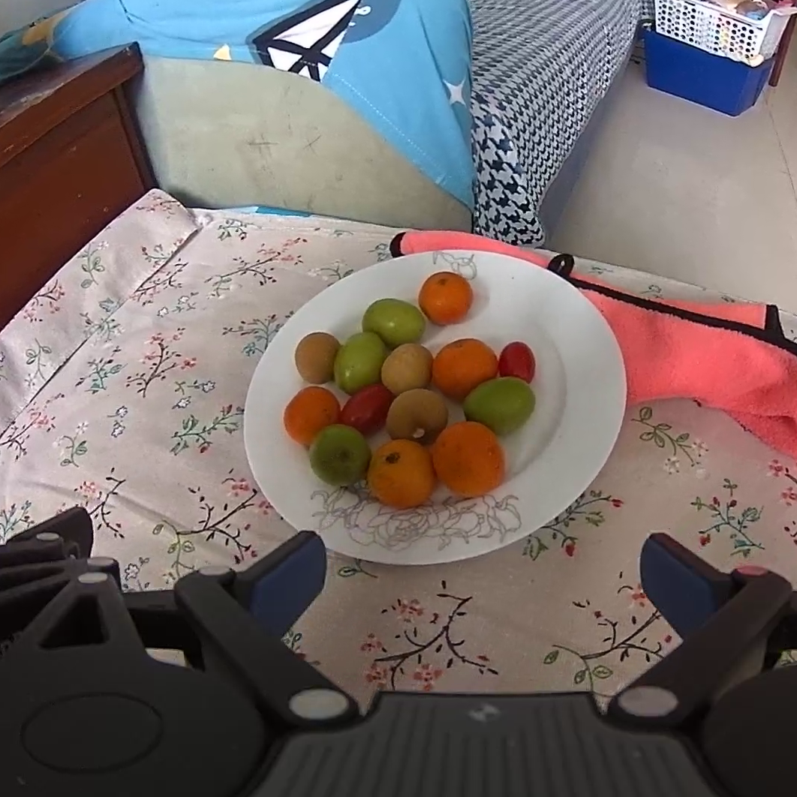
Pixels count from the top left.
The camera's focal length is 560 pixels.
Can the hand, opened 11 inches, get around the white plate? yes
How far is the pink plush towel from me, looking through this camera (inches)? ~10.9 inches
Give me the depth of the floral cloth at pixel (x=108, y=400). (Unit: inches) ~12.4 inches
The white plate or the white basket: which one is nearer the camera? the white plate
